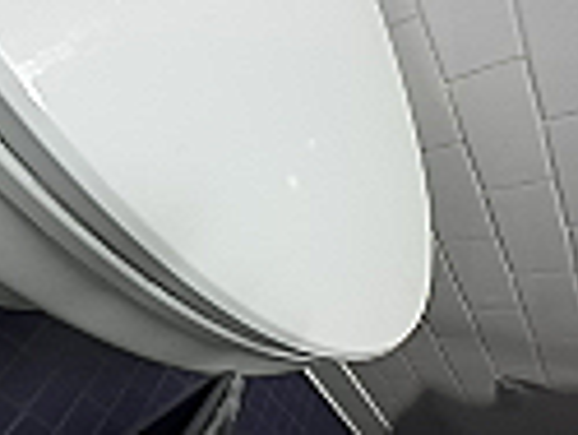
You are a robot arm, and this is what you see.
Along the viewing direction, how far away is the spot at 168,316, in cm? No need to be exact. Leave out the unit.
18

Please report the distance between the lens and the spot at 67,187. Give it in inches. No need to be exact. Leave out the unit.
5

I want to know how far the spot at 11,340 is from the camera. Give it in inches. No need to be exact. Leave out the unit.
21

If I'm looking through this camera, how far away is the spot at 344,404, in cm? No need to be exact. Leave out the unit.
106

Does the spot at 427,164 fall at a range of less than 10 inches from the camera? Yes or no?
no

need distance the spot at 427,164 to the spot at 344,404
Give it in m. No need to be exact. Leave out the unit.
0.76

